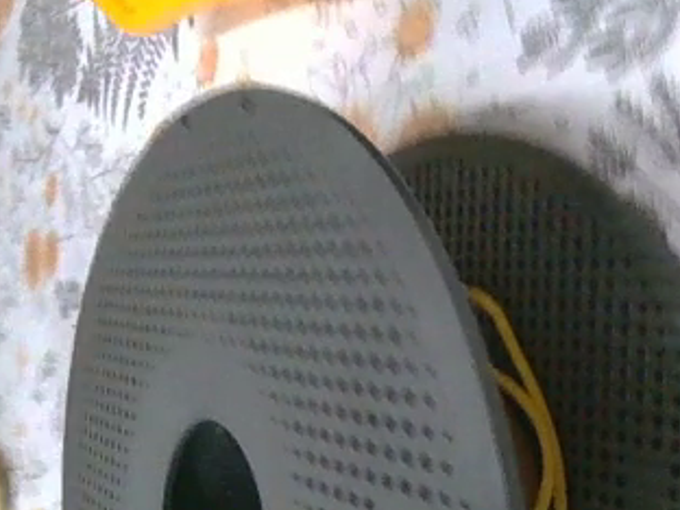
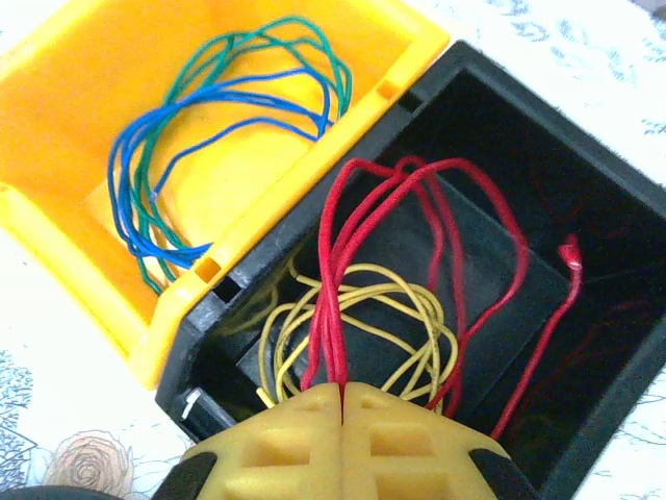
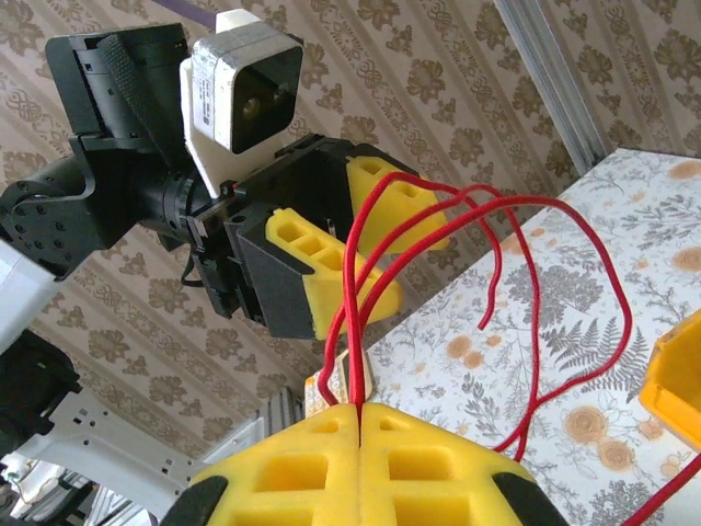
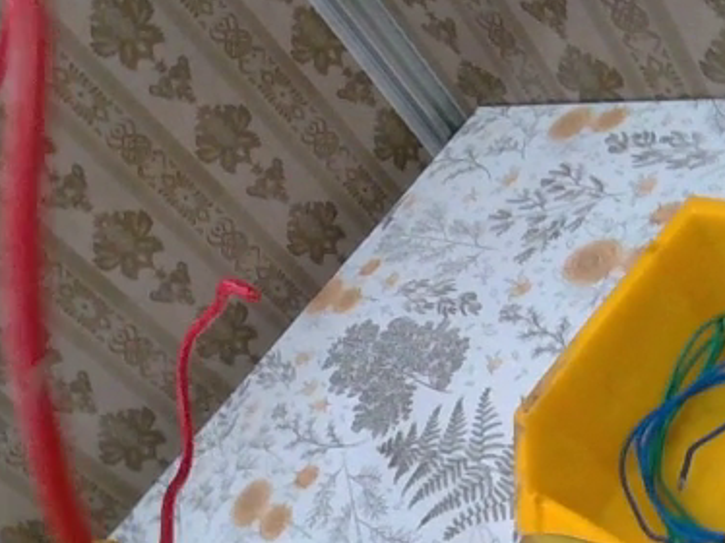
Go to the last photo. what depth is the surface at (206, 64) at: 72 centimetres.
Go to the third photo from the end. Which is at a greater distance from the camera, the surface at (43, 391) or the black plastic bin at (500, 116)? The surface at (43, 391).
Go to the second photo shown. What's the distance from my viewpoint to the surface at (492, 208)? 21 centimetres.
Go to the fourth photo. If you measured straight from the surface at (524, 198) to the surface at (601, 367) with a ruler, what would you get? 28 centimetres.
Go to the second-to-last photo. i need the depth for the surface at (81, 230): 25 centimetres.
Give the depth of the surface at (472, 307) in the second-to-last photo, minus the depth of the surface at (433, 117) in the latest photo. -15 centimetres.
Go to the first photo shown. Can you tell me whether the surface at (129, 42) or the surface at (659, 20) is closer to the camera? The surface at (659, 20).
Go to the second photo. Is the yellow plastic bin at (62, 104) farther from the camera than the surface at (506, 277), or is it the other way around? The surface at (506, 277).
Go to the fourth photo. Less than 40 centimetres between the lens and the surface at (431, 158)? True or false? False.
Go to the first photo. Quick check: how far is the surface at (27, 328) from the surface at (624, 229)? 48 centimetres.
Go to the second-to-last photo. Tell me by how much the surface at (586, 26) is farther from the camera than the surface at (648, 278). 10 centimetres.
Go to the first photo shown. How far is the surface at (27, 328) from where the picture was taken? 58 centimetres.
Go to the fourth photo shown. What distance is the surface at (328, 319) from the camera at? 69 centimetres.
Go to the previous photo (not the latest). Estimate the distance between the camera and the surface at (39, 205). 25 centimetres.
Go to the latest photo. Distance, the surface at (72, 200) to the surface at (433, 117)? 38 centimetres.
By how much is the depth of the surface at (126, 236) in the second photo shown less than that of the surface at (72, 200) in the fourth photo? 49 centimetres.
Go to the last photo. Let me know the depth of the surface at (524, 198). 62 centimetres.
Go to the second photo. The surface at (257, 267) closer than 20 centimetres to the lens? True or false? True.
